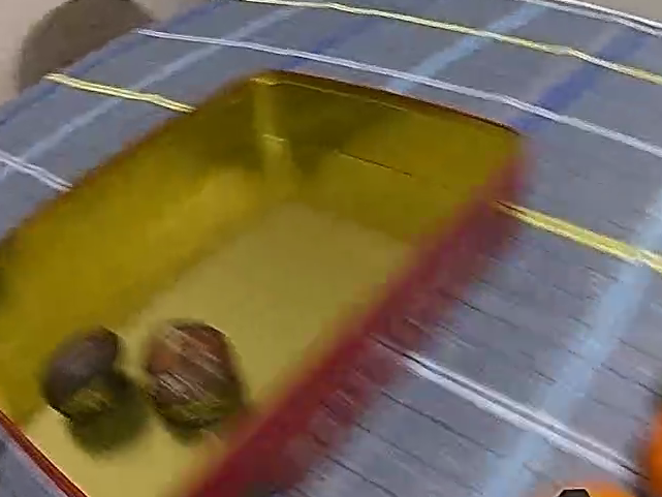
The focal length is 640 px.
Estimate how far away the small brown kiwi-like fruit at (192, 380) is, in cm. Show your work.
True size ~ 4.2 cm
Endpoints: (177, 321), (205, 427)
Apparent size = sqrt((205 - 177)**2 + (427 - 321)**2) = 110 px
Depth = focal length * true size / apparent size = 640 * 4.2 / 110 = 24.4 cm
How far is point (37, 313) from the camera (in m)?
0.279
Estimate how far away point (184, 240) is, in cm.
31.4
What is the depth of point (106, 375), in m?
0.228
